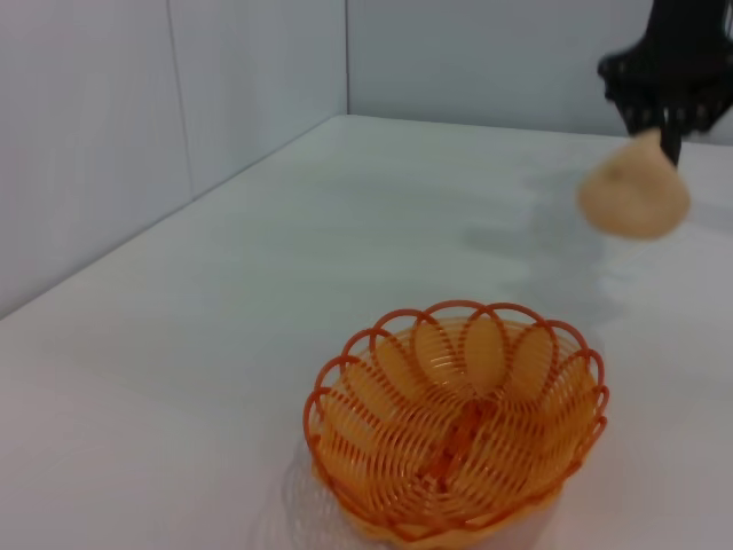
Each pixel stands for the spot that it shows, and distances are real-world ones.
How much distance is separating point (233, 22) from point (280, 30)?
8.8 centimetres

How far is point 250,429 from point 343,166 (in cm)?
41.4

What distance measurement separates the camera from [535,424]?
0.365m

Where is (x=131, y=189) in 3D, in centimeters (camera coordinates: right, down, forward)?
(-18.3, -7.1, 56.3)

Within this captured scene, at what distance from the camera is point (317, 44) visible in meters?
0.803

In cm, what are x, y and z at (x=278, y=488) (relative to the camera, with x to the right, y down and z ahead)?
(-3.9, 10.3, 34.3)

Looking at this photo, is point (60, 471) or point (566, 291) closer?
point (60, 471)

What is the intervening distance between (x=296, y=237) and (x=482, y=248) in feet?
0.511

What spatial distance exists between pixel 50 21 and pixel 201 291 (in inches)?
8.00

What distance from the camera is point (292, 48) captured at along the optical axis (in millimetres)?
755

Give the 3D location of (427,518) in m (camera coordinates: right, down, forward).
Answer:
(0.029, 0.103, 0.301)

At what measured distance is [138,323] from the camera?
472 mm

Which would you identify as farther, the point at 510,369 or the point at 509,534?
the point at 510,369

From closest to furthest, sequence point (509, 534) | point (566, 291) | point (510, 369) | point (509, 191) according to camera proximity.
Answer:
point (509, 534) → point (510, 369) → point (566, 291) → point (509, 191)

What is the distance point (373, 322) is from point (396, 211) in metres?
0.188

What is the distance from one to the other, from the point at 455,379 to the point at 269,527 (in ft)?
0.442

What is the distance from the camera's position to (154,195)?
591 mm

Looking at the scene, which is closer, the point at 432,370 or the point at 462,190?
the point at 432,370

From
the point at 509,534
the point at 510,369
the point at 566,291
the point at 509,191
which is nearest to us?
the point at 509,534

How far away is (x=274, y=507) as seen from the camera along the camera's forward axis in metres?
0.333

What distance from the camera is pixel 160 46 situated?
56.1 centimetres

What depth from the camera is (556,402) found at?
0.368 meters

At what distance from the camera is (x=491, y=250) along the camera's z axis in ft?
1.878
